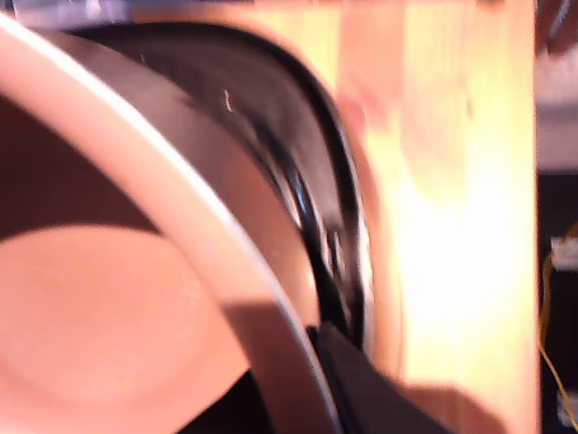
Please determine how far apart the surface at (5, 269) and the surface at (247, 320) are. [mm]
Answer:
108 millimetres.
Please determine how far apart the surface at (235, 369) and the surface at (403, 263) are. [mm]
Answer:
219 millimetres.
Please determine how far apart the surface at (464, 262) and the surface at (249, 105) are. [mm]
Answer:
186 millimetres.
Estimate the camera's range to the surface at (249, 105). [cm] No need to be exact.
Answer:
23 centimetres.
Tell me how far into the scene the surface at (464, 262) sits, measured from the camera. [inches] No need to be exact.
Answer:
14 inches.
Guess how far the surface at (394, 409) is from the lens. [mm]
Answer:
90 millimetres.
